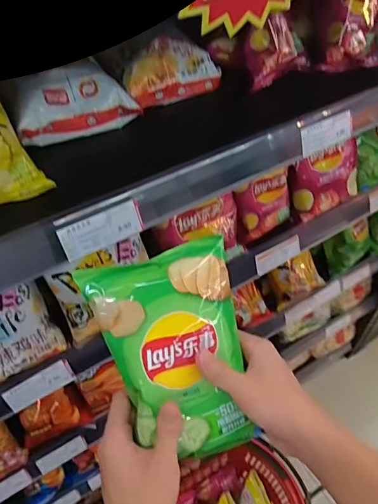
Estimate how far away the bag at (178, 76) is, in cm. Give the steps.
Opposite edges: (123, 72), (221, 72)
True size ≈ 13.8 cm
Size in the image = 221 - 123 = 98 px
Focal length ≈ 400 px
Depth = focal length * true size / size in the image = 400 * 13.8 / 98 = 56.3 cm
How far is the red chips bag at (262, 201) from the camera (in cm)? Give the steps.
Opposite edges: (287, 167), (243, 244)
True size ≈ 15.0 cm
Size in the image = sqrt((287 - 243)^2 + (244 - 167)^2) = 89 px
Depth = focal length * true size / size in the image = 400 * 15.0 / 89 = 67.4 cm
